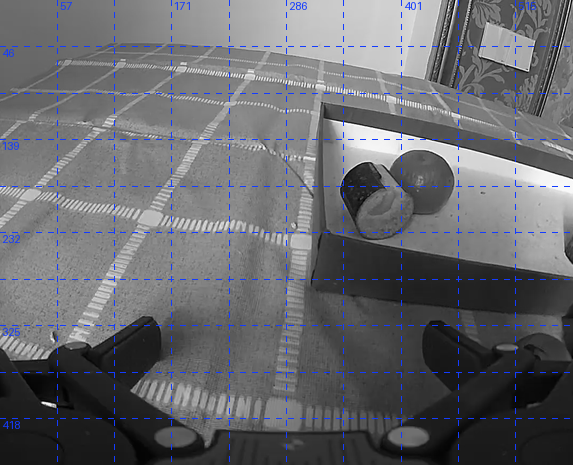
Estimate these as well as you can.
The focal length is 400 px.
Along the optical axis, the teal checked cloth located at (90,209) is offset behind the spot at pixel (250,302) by 3.8 centimetres.
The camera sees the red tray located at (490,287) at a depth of 17.7 centimetres.
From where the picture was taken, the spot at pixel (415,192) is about 23.7 centimetres away.
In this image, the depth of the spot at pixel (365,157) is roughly 31.4 centimetres.
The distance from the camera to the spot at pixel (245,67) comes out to 51.1 centimetres.
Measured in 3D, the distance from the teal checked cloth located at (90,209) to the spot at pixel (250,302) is 11.6 centimetres.
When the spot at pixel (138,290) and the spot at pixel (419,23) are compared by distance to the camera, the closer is the spot at pixel (138,290).
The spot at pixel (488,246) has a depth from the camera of 23.7 centimetres.
